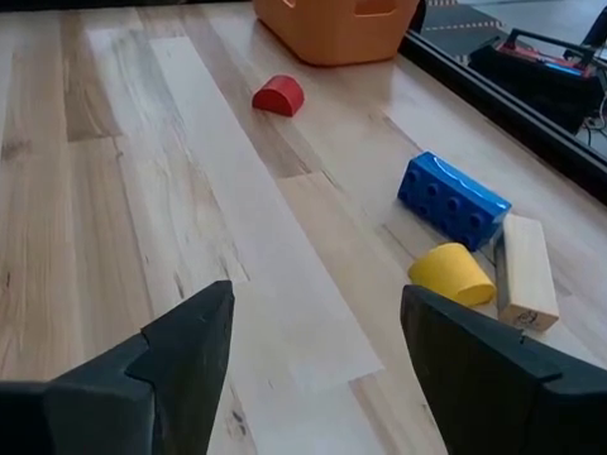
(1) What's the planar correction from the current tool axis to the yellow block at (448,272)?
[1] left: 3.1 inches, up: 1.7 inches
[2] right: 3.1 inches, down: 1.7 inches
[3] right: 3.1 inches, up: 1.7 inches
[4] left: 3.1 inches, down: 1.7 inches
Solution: 2
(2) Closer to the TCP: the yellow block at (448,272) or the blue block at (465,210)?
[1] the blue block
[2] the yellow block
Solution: 2
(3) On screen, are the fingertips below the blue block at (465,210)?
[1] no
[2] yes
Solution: 2
